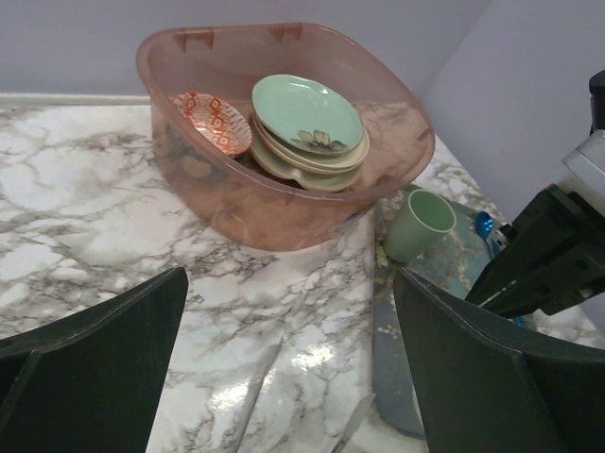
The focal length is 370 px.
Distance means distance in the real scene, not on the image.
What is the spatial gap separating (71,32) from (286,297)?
1.508 feet

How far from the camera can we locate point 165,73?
0.48 meters

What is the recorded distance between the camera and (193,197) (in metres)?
0.48

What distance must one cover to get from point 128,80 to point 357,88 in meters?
0.40

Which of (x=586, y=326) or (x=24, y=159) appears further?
(x=586, y=326)

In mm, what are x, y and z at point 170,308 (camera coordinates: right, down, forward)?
(-49, 28, 133)

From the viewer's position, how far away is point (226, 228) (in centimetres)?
49.2

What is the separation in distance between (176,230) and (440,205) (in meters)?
0.38

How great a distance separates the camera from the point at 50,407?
7.2 centimetres

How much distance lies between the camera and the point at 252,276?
0.49 metres

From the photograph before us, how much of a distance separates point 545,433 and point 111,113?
25.21 inches

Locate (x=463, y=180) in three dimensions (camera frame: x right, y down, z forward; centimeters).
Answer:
(35.6, -11.3, 82.6)

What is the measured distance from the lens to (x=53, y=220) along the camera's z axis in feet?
1.43

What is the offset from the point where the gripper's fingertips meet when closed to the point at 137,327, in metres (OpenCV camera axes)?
(-0.042, 0.010, -0.042)

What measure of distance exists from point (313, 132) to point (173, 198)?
9.73 inches

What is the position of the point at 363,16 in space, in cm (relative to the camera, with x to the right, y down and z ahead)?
(10.8, -39.6, 67.7)

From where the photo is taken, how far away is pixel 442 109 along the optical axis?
3.060ft

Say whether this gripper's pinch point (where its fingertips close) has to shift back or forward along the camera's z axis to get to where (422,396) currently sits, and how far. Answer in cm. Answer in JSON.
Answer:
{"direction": "back", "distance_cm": 3.3}

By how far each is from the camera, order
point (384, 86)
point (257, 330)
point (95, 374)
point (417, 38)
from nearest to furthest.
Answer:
point (95, 374) → point (257, 330) → point (384, 86) → point (417, 38)

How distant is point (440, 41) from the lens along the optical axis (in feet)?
2.71

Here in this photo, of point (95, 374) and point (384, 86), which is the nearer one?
point (95, 374)

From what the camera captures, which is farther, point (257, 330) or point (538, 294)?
point (257, 330)

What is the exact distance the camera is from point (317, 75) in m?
0.69

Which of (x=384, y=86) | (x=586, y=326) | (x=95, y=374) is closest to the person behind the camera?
(x=95, y=374)

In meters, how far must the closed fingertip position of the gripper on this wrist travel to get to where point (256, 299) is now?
0.34

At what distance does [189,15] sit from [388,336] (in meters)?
0.54

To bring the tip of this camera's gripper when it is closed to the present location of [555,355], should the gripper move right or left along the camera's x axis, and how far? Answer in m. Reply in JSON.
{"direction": "right", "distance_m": 0.049}
